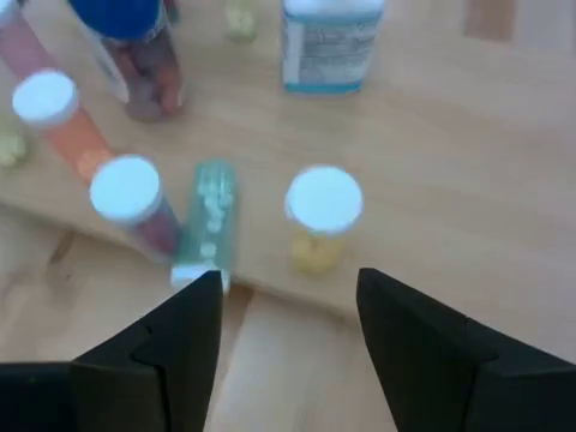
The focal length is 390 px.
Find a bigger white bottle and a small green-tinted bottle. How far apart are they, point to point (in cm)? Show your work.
Bigger white bottle: pixel (330, 25), depth ≈ 18.8 cm
Small green-tinted bottle: pixel (205, 251), depth ≈ 18.8 cm
Gap across the image ≈ 12.5 cm
Depth gap = 18.8 − 18.8 = 0.0 cm
Straight-line distance = √(gap across the image² + depth gap²) = √(12.5² + 0.0²) = 12.5 cm
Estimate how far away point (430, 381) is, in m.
0.069
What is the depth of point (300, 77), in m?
0.221
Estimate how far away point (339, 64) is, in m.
0.210
